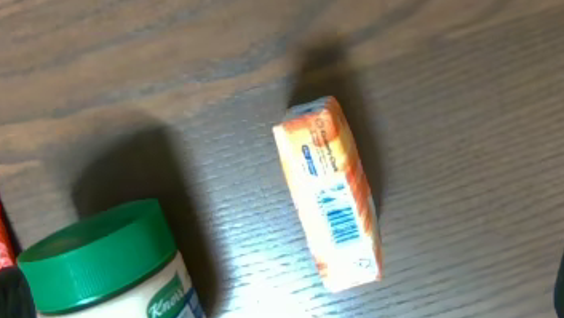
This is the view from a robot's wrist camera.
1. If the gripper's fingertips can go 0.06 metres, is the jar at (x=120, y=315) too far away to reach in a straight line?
Yes
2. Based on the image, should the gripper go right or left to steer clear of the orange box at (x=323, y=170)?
Left
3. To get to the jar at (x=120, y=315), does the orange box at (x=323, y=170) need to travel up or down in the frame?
Down
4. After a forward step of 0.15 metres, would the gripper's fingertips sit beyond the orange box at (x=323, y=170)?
Yes
